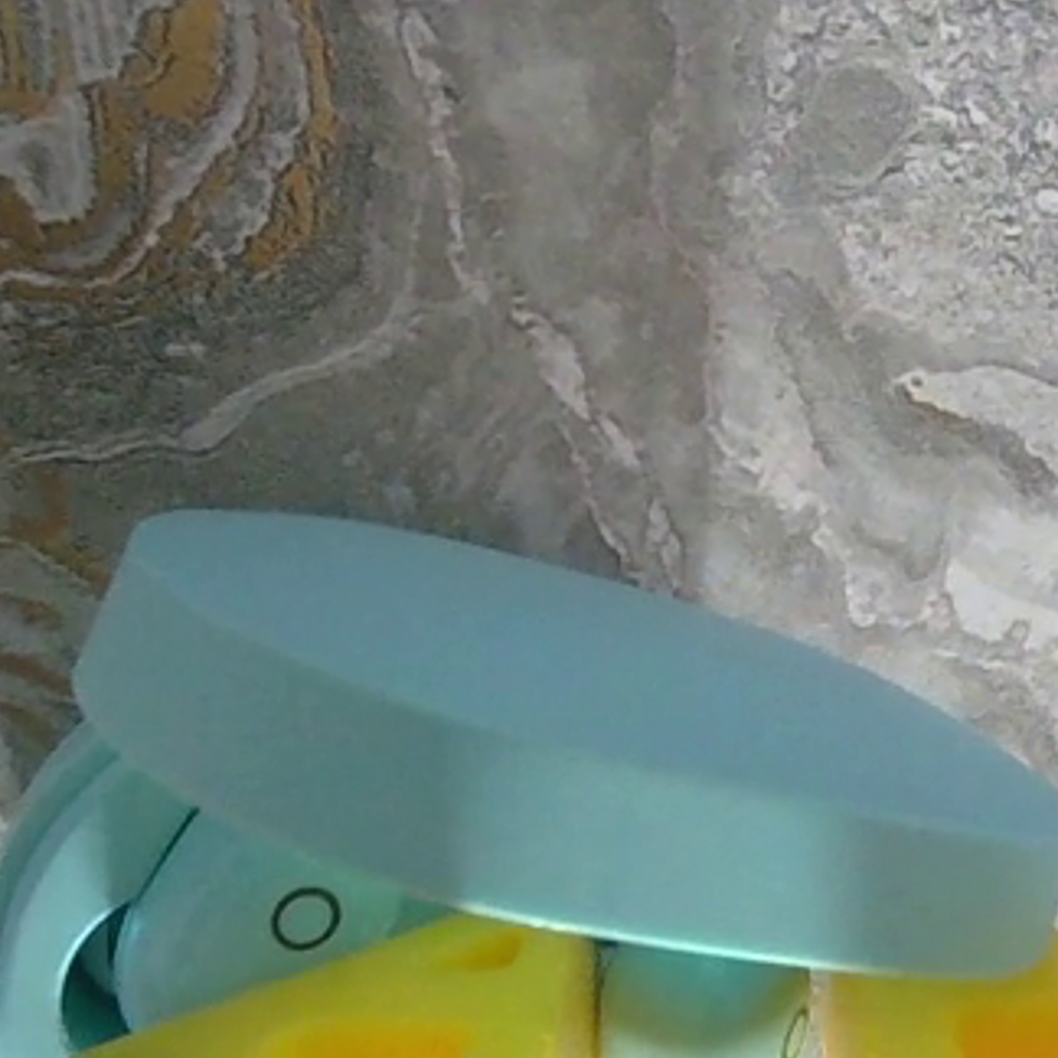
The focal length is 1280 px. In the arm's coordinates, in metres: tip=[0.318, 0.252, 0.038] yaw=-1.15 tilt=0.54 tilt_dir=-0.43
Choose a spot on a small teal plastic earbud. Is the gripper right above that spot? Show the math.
Small teal plastic earbud: at (706, 1036)
Where the gripper would land: (714, 941)
Gap right in the picture ~ -0.006 m
Gap up in the picture ~ 0.001 m
Picture right, in the arm's axes = (cos(yaw), sin(yaw)) = (cos(-1.15), sin(-1.15)) = (0.408, -0.913)
Picture up, in the arm's axes = (-sin(yaw), cos(yaw)) = (0.913, 0.408)
Move = gap right * picture right + gap up * picture up = -0.006 * (0.408, -0.913) + 0.001 * (0.913, 0.408) = (-0.002, 0.006) m
Target = tip + move = (0.318, 0.252) + (-0.002, 0.006) = (0.316, 0.258) m
Length of the move = sqrt((-0.002)**2 + 0.006**2) = 0.006 m
Lined up (within 0.02 m)? 0.006 < 0.02, so yes
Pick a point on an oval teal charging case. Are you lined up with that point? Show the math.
Oval teal charging case: at (357, 733)
Where the gripper would land: (714, 941)
Gap right in the picture ~ -0.027 m
Gap up in the picture ~ 0.024 m
Picture right, in the arm's axes = (cos(yaw), sin(yaw)) = (cos(-1.15), sin(-1.15)) = (0.408, -0.913)
Picture up, in the arm's axes = (-sin(yaw), cos(yaw)) = (0.913, 0.408)
Move = gap right * picture right + gap up * picture up = -0.027 * (0.408, -0.913) + 0.024 * (0.913, 0.408) = (0.011, 0.034) m
Target = tip + move = (0.318, 0.252) + (0.011, 0.034) = (0.329, 0.286) m
Length of the move = sqrt(0.011**2 + 0.034**2) = 0.036 m
Lined up (within 0.02 m)? 0.036 >= 0.02, so no
